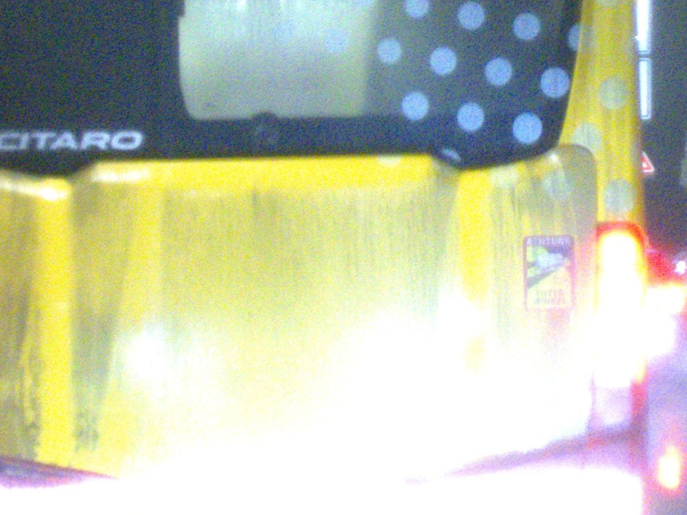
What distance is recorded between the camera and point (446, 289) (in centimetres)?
713

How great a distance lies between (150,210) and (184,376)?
1.72 feet

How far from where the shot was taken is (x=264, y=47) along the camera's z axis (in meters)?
7.15

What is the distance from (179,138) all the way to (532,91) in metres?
1.11

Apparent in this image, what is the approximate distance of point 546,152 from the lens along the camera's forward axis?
7.21 metres

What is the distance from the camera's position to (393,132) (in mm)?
7119

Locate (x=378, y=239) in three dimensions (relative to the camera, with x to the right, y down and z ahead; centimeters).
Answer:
(11, -6, 713)

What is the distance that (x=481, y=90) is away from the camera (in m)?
7.13

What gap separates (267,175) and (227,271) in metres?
0.32

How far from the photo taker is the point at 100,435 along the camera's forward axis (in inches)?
281

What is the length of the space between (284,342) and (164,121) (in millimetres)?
776

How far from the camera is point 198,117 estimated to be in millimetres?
7124

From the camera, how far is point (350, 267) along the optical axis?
7147 millimetres

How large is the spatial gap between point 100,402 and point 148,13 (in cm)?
121

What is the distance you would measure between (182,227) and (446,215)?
821 mm

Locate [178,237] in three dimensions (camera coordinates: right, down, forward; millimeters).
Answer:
(-512, -62, 7138)

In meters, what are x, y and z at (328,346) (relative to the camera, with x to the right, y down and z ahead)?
(-0.05, 0.28, 7.13)

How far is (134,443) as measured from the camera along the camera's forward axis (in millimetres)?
7116
